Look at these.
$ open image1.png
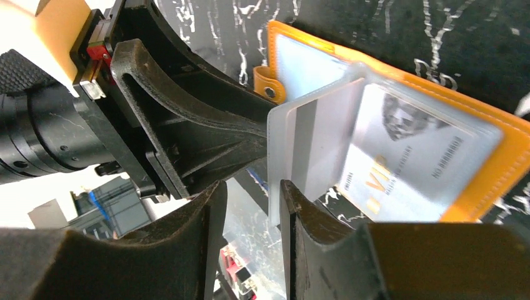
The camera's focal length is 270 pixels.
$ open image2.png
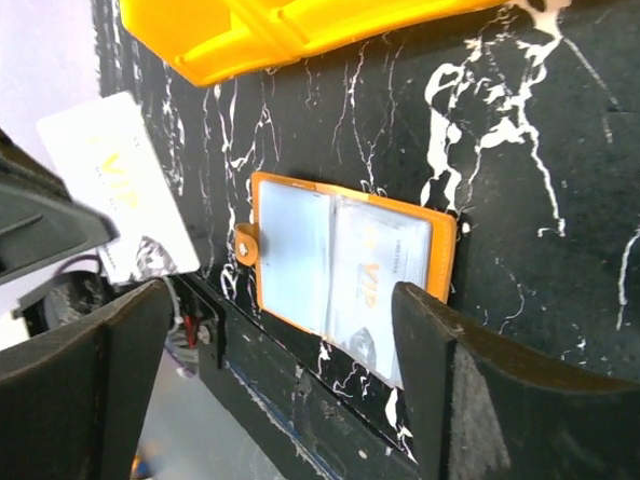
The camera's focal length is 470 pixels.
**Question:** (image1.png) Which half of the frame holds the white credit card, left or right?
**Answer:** right

